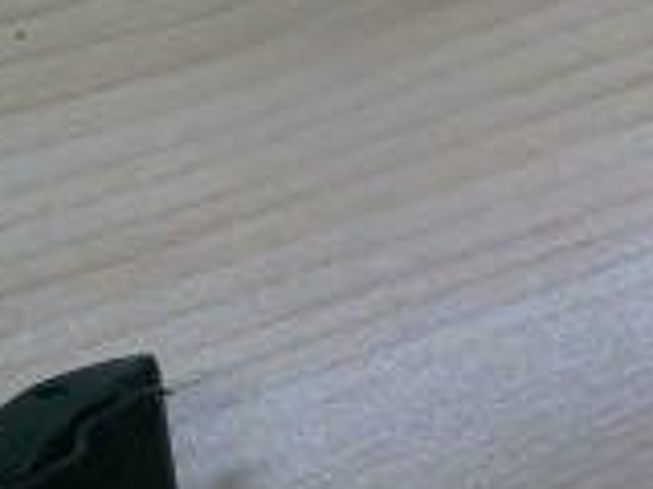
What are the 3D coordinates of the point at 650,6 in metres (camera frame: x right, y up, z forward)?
(0.049, 0.036, 0.131)

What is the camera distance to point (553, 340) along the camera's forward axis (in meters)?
0.105

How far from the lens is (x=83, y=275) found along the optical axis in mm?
122

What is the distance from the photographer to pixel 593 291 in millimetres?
107

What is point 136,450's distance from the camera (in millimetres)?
82

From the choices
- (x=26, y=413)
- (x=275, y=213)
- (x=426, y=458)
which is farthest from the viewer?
(x=275, y=213)

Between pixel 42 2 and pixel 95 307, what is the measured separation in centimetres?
5.7

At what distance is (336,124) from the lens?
0.129 meters

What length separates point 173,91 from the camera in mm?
137

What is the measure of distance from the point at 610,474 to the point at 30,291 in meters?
0.076

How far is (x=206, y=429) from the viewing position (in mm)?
107

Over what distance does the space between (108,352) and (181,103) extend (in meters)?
0.039

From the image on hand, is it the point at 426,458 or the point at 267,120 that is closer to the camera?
the point at 426,458

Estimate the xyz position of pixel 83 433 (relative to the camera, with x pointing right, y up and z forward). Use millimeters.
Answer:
(-19, -15, 76)

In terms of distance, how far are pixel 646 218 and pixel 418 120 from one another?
0.115ft

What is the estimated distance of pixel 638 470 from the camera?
94 mm

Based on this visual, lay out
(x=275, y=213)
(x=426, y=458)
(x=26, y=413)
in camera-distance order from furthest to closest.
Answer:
(x=275, y=213), (x=426, y=458), (x=26, y=413)

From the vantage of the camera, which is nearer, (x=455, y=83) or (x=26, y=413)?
(x=26, y=413)

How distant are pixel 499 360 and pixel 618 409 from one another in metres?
0.015

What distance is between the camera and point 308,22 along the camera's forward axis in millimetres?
140

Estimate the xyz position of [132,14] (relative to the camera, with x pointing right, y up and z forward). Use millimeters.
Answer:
(-28, 34, 147)

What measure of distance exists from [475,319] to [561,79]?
4.1 cm
